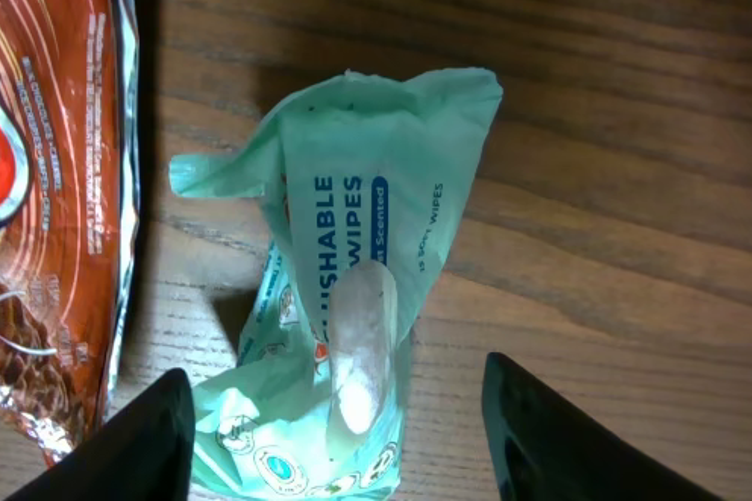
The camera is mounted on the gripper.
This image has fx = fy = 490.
the green packet located at (354,166) from gripper fingertips (m) = 0.047
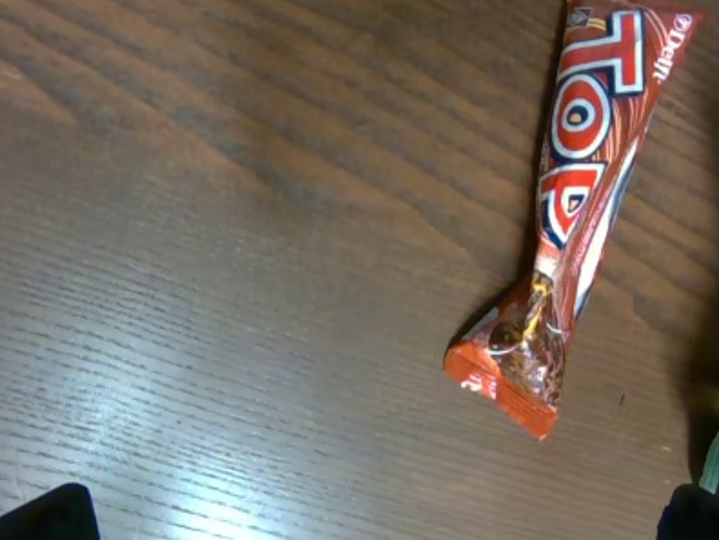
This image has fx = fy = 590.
the snack bag located at (629,28) from gripper fingertips (m) = 0.204
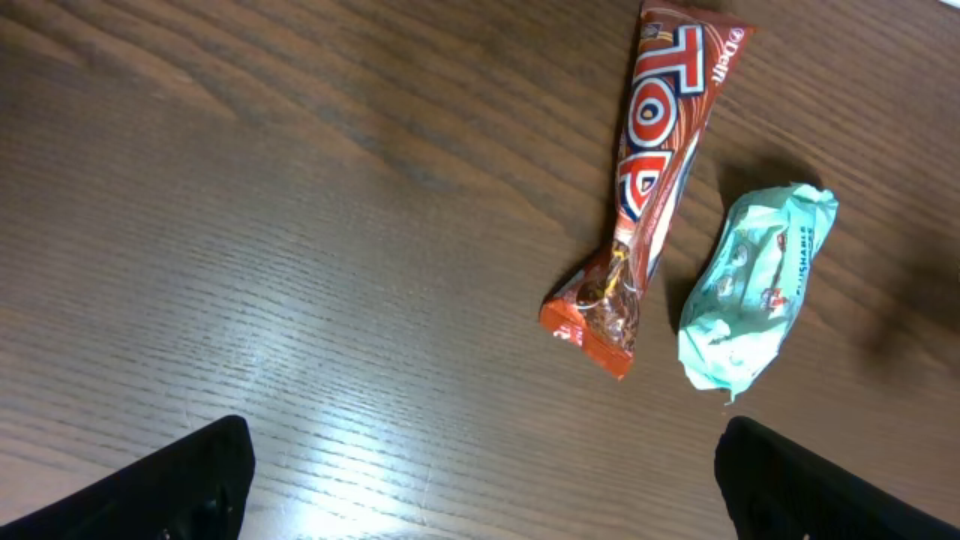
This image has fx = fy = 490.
the teal packet located at (741,309) from gripper fingertips (m) = 0.197
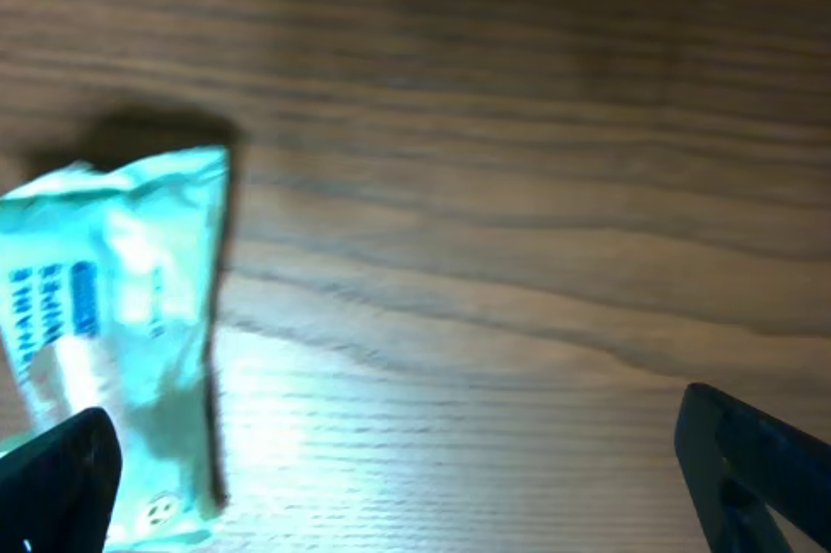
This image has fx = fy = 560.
the packet located at (82,256) from gripper fingertips (m) = 0.087
